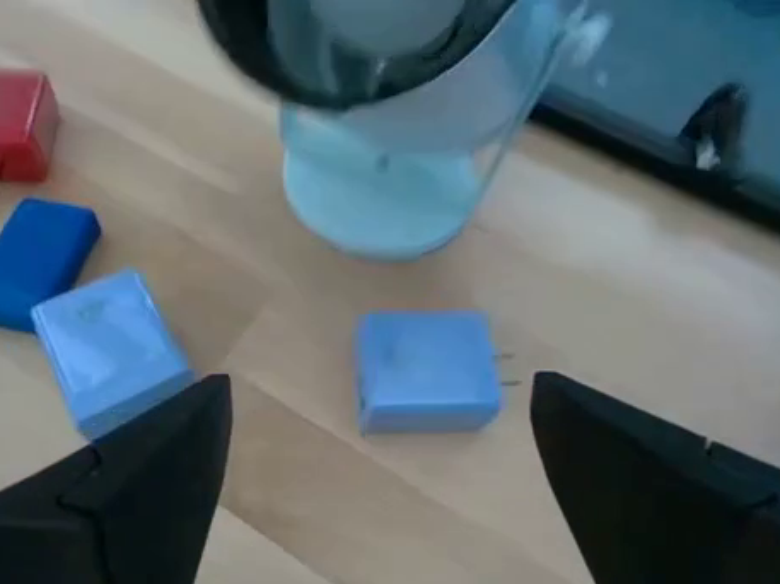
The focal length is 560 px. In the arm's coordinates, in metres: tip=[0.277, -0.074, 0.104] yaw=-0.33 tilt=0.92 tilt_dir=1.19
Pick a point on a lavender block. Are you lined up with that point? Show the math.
Lavender block: at (427, 366)
Spot straight below the gripper: (339, 521)
Error right in the image ≈ 0.034 m
Error up in the image ≈ 0.055 m
Image right, in the arm's axes = (cos(yaw), sin(yaw)) = (cos(-0.33), sin(-0.33)) = (0.946, -0.324)
Image up, in the arm's axes = (-sin(yaw), cos(yaw)) = (0.324, 0.946)
Move = error right × image right + error up × image up = 0.034 × (0.946, -0.324) + 0.055 × (0.324, 0.946) = (0.050, 0.041) m
Goal = tip + move = (0.277, -0.074) + (0.050, 0.041) = (0.327, -0.033) m
Distance to move = √(0.050² + 0.041²) = 0.065 m
Lined up (within 0.02 m)? 0.065 ≥ 0.02, so no
